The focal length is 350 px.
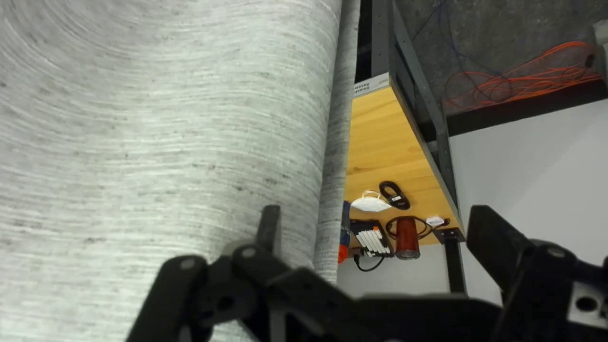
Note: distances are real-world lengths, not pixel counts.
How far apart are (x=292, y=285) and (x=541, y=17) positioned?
1.684m

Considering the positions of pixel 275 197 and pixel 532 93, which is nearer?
pixel 275 197

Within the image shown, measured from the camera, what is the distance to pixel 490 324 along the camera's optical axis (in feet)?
0.281

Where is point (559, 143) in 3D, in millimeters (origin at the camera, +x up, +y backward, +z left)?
(111, -1373, -998)

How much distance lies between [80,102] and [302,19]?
0.150 meters

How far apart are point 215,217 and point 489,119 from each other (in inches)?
67.13

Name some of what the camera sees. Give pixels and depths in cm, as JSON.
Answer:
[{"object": "red mug", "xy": [407, 237], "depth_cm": 129.8}, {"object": "keyboard", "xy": [372, 241], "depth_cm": 144.8}]

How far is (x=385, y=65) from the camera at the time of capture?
0.891 metres

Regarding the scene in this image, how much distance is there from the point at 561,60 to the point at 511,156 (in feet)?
1.484

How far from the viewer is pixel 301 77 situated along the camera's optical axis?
0.211m

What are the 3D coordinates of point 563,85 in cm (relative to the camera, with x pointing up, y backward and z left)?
(36.9, -149.4, -110.4)

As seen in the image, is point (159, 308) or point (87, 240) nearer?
point (159, 308)

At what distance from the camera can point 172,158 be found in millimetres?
176

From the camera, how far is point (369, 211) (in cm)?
129.6

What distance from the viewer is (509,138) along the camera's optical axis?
1.491 metres

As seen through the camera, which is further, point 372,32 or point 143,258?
point 372,32

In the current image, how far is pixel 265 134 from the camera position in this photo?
18.1 cm

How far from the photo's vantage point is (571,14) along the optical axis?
4.360 ft
